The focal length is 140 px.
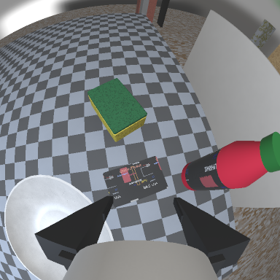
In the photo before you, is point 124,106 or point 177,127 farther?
point 177,127

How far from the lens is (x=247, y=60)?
352 millimetres

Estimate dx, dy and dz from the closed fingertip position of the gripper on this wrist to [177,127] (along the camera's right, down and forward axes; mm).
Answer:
(63, -87, 94)

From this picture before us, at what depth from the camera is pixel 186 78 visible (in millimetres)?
280

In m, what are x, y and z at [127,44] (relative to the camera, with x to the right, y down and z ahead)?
(-0.035, -0.265, 0.308)

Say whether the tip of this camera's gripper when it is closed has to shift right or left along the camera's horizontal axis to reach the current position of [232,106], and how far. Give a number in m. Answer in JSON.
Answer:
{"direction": "right", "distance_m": 0.422}

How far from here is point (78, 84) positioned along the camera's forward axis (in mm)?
241

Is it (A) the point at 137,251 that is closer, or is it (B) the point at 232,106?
(A) the point at 137,251

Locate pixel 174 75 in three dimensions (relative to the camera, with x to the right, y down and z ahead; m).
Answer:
(0.078, -0.146, 0.278)

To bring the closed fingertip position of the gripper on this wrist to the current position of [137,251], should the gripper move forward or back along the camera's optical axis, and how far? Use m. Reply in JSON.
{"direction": "back", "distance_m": 0.102}

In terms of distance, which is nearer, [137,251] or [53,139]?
[137,251]

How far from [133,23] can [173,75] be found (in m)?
0.32

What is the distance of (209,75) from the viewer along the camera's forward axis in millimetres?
611

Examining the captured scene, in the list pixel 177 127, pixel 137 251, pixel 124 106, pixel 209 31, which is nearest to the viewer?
pixel 137 251

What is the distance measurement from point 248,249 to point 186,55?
269.1 centimetres

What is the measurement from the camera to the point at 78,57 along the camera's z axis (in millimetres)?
271

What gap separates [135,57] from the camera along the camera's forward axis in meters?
0.29

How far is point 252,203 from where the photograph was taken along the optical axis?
1.375 ft

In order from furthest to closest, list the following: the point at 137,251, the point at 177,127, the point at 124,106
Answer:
the point at 177,127
the point at 124,106
the point at 137,251

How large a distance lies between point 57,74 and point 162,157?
11.54 inches

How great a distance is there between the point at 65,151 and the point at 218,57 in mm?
731

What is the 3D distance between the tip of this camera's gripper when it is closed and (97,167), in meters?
0.09

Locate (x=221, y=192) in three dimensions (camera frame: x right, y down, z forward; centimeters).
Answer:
(14.4, 9.5, 19.8)

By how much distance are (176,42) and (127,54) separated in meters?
2.12

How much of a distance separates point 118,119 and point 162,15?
2.75 m

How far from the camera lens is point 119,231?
16.3cm

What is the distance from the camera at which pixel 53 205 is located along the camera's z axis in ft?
0.52
